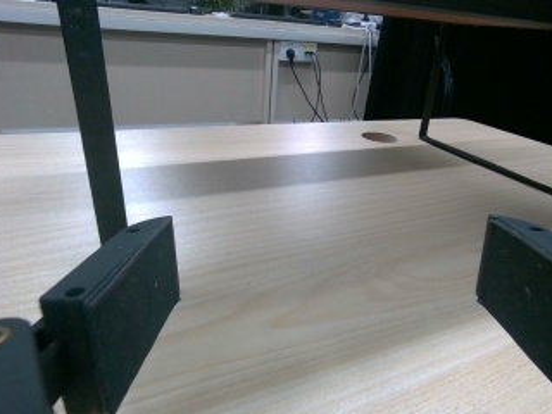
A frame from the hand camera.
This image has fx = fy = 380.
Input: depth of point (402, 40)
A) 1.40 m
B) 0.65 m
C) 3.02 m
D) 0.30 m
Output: A) 1.40 m
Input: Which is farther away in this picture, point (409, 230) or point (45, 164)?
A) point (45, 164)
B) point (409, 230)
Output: A) point (45, 164)
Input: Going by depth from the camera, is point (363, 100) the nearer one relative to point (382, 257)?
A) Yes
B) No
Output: B) No
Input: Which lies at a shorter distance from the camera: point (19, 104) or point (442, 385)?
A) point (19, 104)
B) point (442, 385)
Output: B) point (442, 385)
